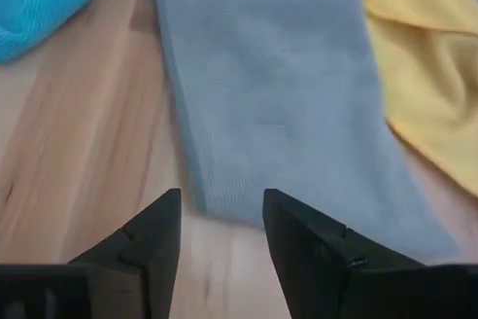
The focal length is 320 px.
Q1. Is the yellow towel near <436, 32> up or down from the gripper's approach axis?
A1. Move up.

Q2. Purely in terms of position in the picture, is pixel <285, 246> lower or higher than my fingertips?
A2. Pixel <285, 246> is lower in the picture.

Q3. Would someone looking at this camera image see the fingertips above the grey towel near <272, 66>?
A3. No.

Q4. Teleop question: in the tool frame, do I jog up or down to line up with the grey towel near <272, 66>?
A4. You'd move up.

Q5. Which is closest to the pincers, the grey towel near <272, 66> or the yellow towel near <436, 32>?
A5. The closer one is the grey towel.

